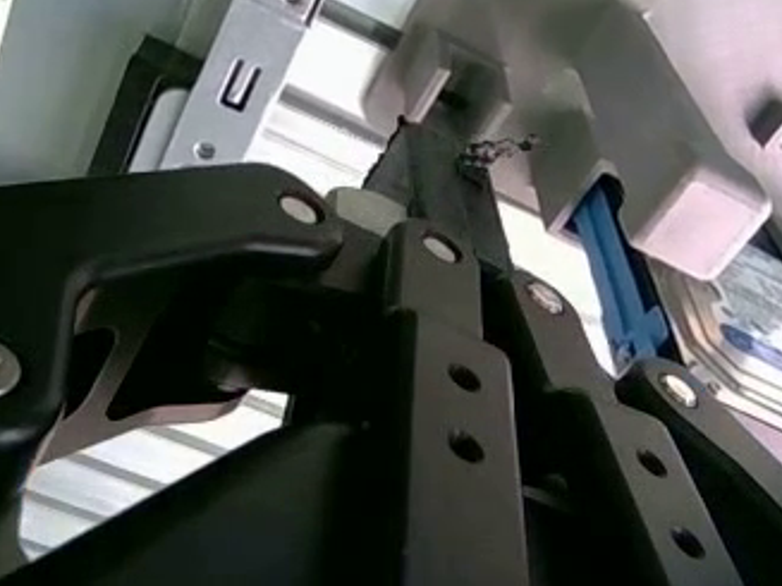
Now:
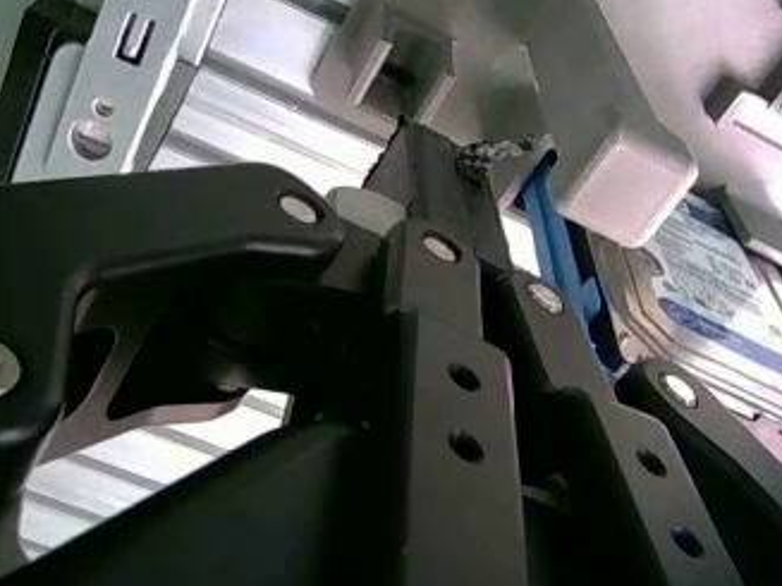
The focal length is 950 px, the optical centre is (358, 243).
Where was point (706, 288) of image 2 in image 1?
[761, 312]
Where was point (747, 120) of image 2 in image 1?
out of view
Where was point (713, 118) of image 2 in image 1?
[760, 142]
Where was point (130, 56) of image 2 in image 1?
[234, 102]
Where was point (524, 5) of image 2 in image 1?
[576, 31]
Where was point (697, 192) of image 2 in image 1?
hidden
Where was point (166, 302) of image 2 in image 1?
on the gripper
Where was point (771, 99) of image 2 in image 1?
out of view
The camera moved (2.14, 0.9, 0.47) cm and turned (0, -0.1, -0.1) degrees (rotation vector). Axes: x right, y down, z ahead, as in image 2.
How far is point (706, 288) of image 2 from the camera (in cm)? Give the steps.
In image 1: (761, 312)
Lens distortion: small
With the camera's turn undone = (761, 312) rotated by (0, 0.1, 0.1) degrees = (763, 313)
Parallax in x = 763 − 706 = 57 px
Pixels from centre = 763 − 358 = 405 px
Depth = (focal length × move right − pixels from centre × move ahead) / parallax = (950 × 2.14 − 405 × 0.47) / 57 = (2033 − 190.35) / 57 = 1842.65 / 57 = 32.3 cm
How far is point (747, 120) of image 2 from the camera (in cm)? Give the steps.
In image 1: out of view, so can't triangulate
Depth ≈ 36.5 cm
